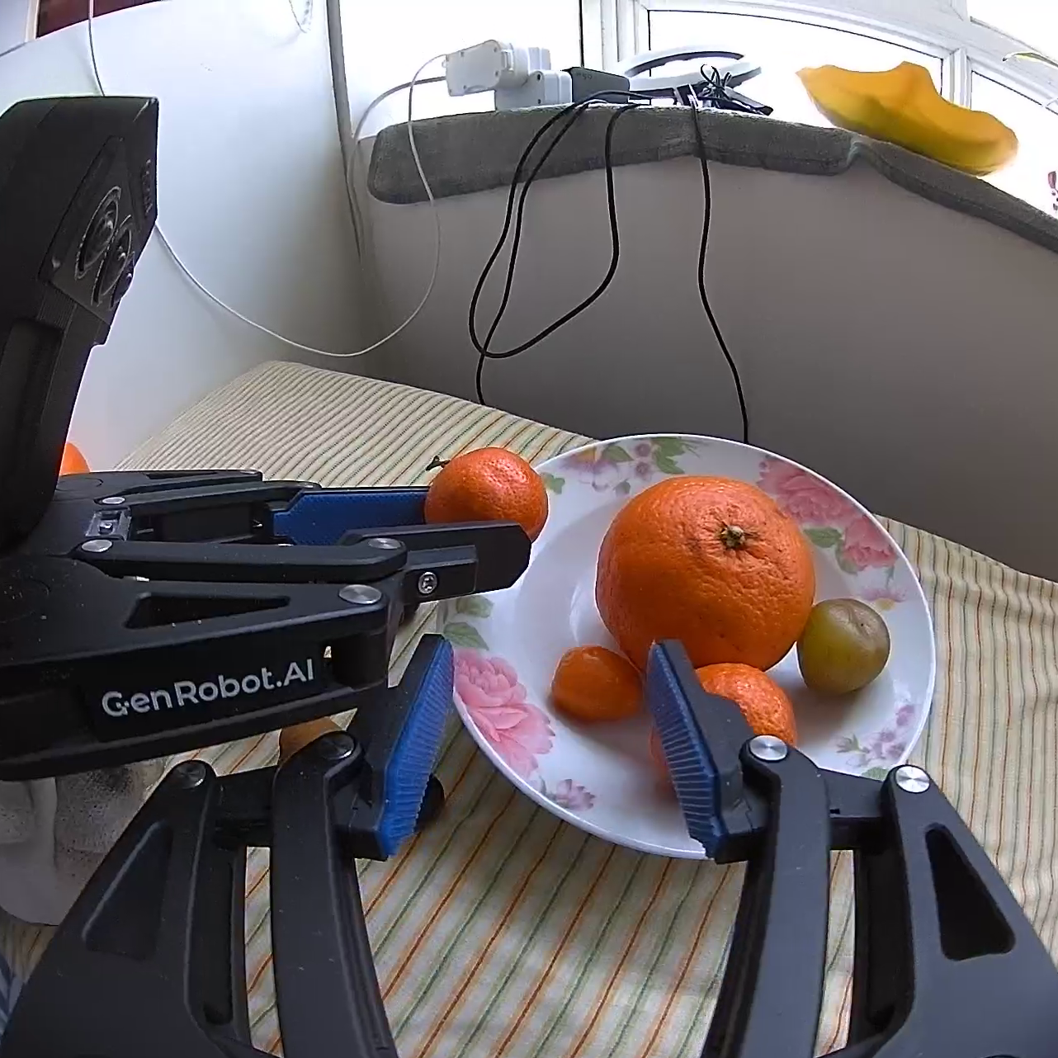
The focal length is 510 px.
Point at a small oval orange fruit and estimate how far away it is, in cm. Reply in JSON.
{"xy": [489, 482], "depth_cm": 14.0}
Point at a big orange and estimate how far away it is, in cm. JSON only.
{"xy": [700, 560], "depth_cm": 13.8}
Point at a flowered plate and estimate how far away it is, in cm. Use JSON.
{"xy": [594, 776], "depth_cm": 13.0}
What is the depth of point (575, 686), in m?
0.15
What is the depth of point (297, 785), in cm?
6.4
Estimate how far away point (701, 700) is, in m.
0.09
